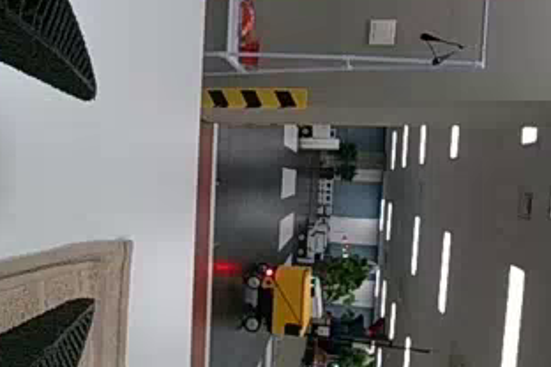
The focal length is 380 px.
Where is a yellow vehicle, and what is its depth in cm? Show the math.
Location: (283, 290)
Edges: (279, 334), (285, 266)
Size in pixels = √((285 - 279)² + (334 - 266)²) = 68 px
Physical size ≈ 77.4 cm
Depth = focal length × physical size / size in pixels = 380 × 77.4 / 68 = 432.5 cm
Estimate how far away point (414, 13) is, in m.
1.88
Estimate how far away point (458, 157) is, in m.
5.77
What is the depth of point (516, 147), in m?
3.83
